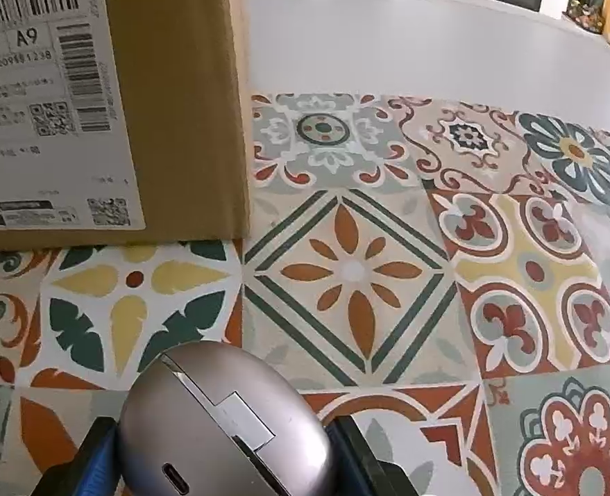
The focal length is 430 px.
Q1. Which is further into the scene, point [217, 168] or point [349, 12]?
A1. point [349, 12]

Q2. What distance separates point [544, 412] from the camera? (Unit: millimetres) Digits only.
A2. 141

Q3. Work out how much farther point [233, 235] lies from the camera than point [99, 341] does. (Unit: millimetres) Digits only.
A3. 28

Q4. nearer the camera? point [235, 64] or point [364, 362]
A4. point [235, 64]

Q5. Point [364, 362] and point [544, 412]: distance? (Unit: millimetres) Digits only.
A5. 78

Q6. What is the true 3D distance from point [217, 168] to point [233, 235]? (Unit: millimetres) Digits only.
A6. 37

